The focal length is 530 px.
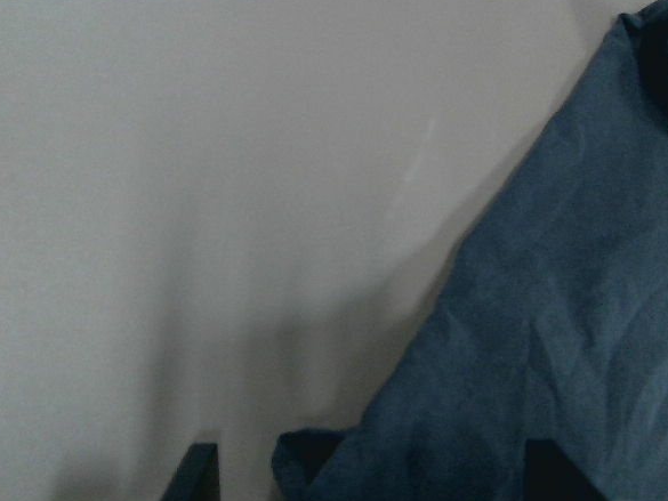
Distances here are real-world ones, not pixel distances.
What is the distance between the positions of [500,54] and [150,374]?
214mm

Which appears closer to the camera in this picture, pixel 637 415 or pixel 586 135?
pixel 637 415

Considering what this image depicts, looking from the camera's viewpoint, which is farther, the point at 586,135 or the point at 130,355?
the point at 586,135

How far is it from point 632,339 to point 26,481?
9.67 inches

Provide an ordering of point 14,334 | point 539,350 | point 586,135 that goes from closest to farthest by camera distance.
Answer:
point 14,334, point 539,350, point 586,135

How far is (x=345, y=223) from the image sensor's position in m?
0.19

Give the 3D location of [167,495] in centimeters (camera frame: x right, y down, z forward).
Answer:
(-3.8, 5.6, 11.9)

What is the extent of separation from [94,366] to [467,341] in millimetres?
132

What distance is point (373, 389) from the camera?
185 millimetres

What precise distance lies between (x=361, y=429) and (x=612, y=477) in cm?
12.4

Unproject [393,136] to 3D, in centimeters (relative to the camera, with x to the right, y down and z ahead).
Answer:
(2.3, -4.5, 21.0)

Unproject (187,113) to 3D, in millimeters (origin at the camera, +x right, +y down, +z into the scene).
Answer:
(-47, -44, 170)

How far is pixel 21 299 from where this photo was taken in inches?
5.57

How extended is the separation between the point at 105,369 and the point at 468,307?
133 millimetres

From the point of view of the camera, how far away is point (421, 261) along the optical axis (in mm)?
201

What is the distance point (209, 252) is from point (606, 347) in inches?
7.17

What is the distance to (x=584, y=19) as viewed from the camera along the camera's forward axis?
30.4 cm

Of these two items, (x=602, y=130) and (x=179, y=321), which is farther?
(x=602, y=130)

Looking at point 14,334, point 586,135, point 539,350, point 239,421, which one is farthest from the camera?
point 586,135

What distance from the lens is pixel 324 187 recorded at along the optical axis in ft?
0.61

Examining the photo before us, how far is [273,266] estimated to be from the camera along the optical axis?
0.561ft

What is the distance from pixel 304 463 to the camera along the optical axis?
168mm

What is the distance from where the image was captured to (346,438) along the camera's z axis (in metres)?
0.18
